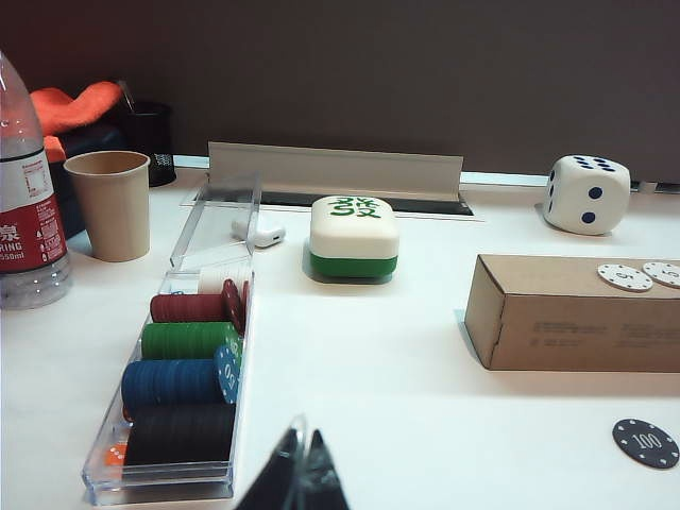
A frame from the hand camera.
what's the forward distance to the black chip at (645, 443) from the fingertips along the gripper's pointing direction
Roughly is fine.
15 cm

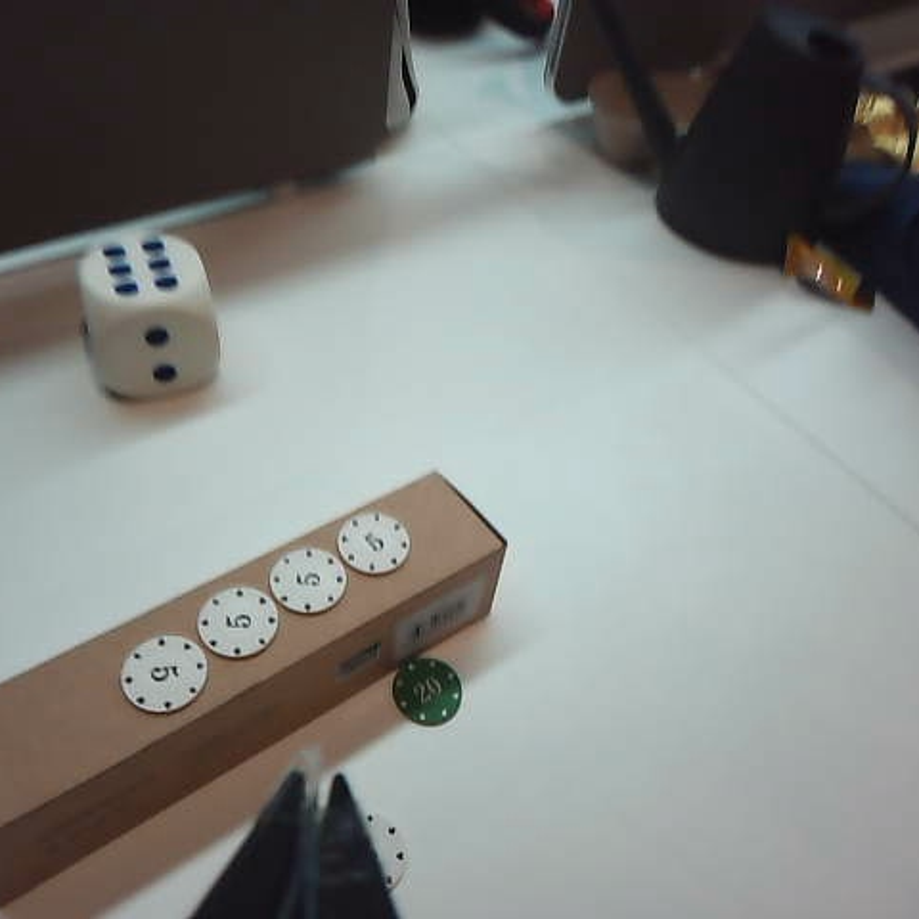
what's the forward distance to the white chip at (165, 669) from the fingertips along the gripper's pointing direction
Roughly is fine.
24 cm

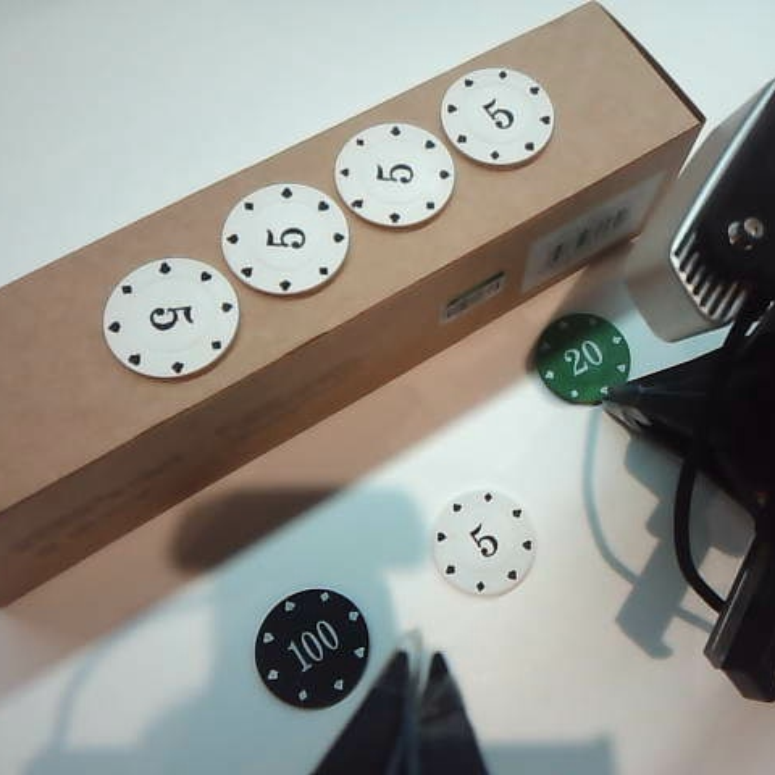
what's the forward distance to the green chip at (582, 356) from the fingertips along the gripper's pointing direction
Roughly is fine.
20 cm

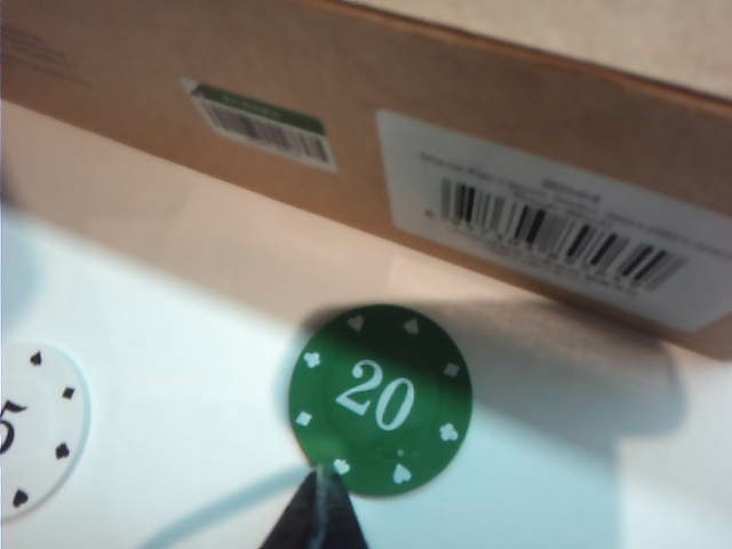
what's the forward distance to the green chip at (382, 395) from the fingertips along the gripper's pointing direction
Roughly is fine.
2 cm

